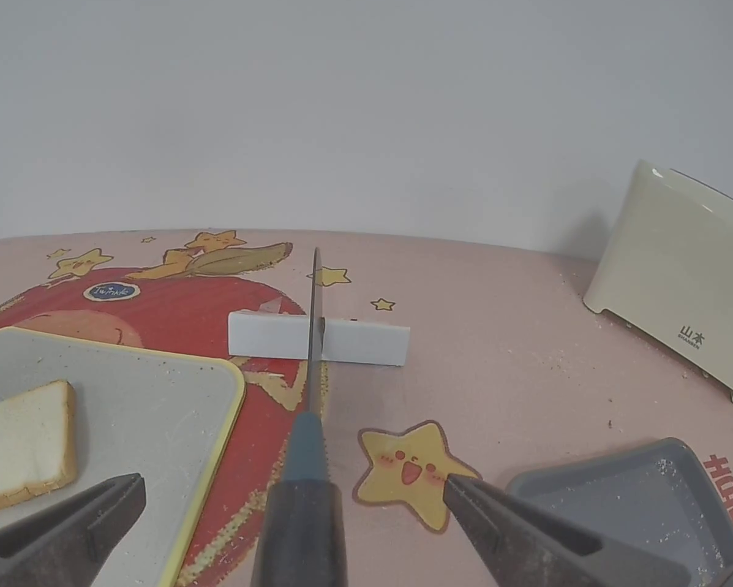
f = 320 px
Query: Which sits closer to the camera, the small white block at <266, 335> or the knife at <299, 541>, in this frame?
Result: The knife.
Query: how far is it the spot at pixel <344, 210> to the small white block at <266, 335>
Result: 25.8cm.
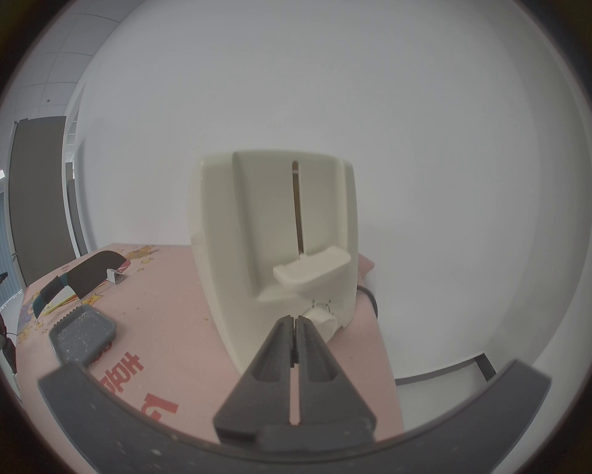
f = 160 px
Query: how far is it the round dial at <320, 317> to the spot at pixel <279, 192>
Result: 8.5cm.
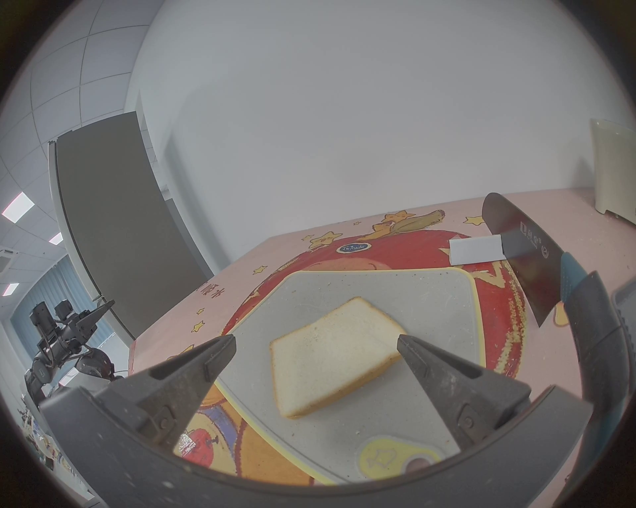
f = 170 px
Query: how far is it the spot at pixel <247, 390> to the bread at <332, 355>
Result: 8.2cm.
